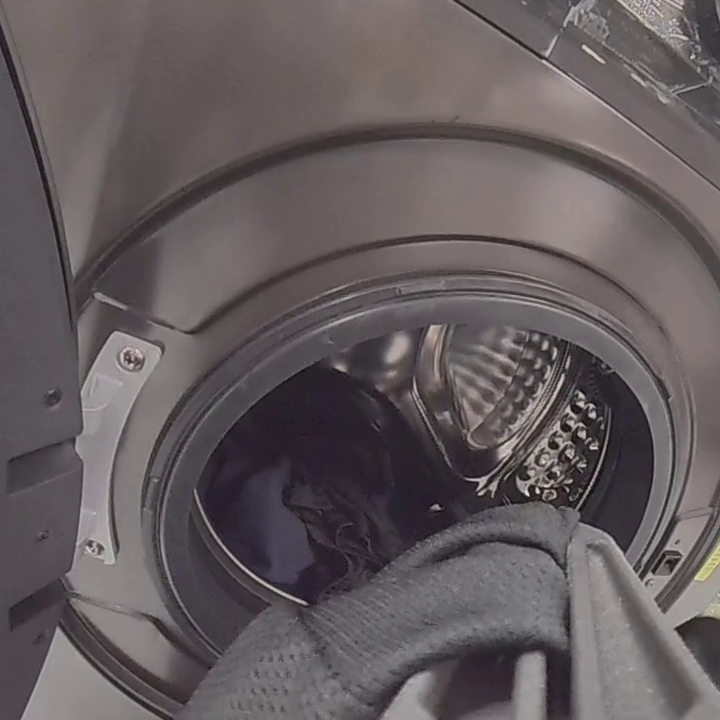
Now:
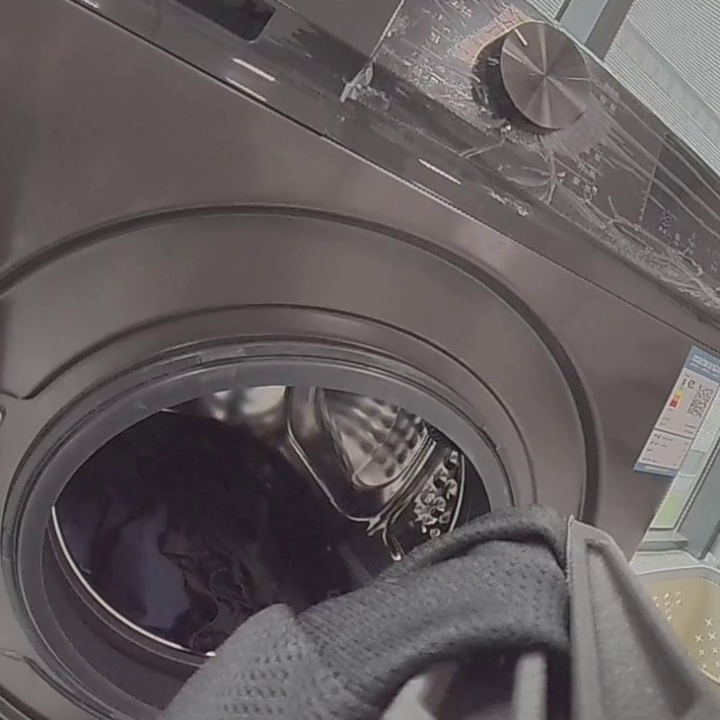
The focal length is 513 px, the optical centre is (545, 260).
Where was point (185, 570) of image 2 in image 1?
[309, 524]
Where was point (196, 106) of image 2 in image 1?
[414, 18]
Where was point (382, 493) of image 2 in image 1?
[496, 453]
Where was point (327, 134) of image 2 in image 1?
[549, 58]
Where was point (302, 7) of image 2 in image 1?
out of view
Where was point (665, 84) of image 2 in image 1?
out of view
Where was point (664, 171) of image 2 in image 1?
out of view
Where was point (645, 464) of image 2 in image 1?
out of view
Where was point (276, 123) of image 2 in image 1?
[496, 43]
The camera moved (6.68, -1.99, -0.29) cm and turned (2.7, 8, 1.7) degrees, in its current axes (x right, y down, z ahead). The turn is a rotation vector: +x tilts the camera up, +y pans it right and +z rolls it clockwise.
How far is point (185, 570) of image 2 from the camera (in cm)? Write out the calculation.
Same point in image 1: (309, 524)
Lens distortion: too large to triangulate
Depth: about 34.1 cm
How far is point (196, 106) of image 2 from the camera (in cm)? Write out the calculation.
Same point in image 1: (414, 18)
Lens distortion: too large to triangulate
Depth: about 18.6 cm
